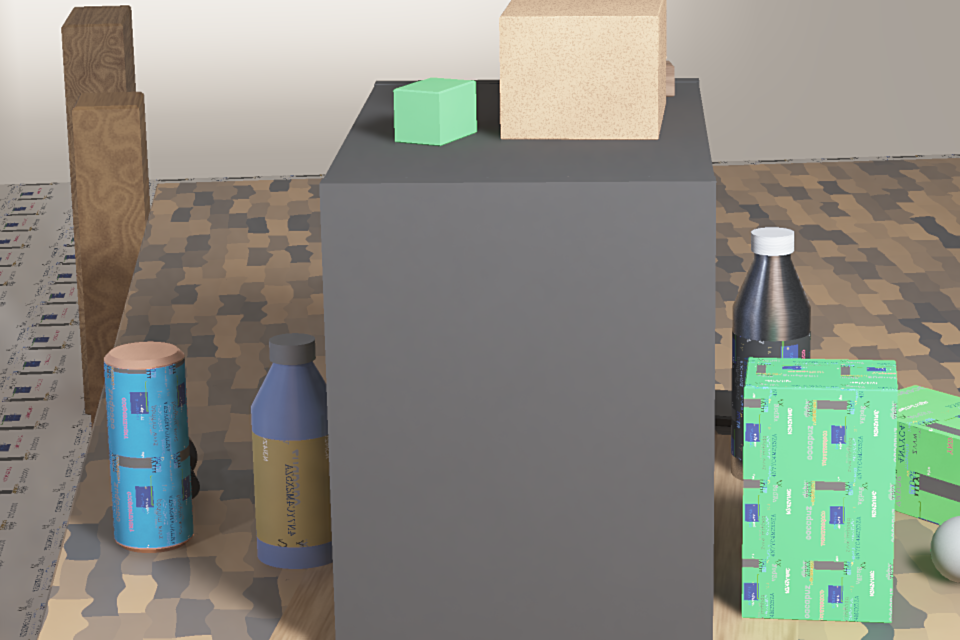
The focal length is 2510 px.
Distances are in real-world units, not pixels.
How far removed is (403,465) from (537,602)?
0.378 feet

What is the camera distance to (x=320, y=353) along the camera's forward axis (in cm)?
213.2

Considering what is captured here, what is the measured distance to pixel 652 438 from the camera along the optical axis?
1.450 metres

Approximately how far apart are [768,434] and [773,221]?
42.79 inches

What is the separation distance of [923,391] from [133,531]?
0.561 meters

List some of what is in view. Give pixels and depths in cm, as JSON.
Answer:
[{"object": "can", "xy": [149, 446], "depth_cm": 165.0}, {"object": "block", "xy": [435, 111], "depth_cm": 151.5}]

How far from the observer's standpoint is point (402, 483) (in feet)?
4.810

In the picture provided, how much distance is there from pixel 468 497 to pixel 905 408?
0.405 metres

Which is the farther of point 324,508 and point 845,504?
point 324,508

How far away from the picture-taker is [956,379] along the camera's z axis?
202.5 cm

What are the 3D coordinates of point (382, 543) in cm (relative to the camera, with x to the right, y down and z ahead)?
(-5.7, 13.2, 147.7)

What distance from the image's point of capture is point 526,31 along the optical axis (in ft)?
4.979

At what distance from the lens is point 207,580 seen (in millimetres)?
1623

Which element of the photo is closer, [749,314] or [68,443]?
[749,314]

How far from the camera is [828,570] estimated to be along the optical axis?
152.8cm

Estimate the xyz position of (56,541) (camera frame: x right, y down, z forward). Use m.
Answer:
(-0.629, 0.329, 3.724)

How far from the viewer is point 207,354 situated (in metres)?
2.136

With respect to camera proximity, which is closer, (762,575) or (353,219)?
(353,219)
